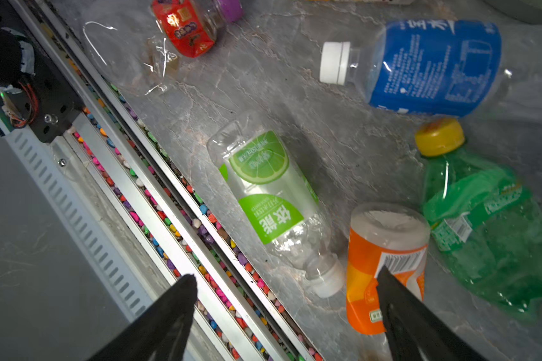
Cropping steadily from the right border, which object starts losing pixels first: the green bottle at column 500, row 246 or the orange-labelled bottle at column 390, row 230?
1) the green bottle
2) the orange-labelled bottle
Answer:
1
After flipping this image so left swaps with right, is the orange-labelled bottle at column 390, row 230 on the left or right?
1) left
2) right
Answer:
1
The green bottle at column 500, row 246 gets reached by a sideways scan starting at the image centre if the scan goes which way, right or left?
1) right
2) left
Answer:
1
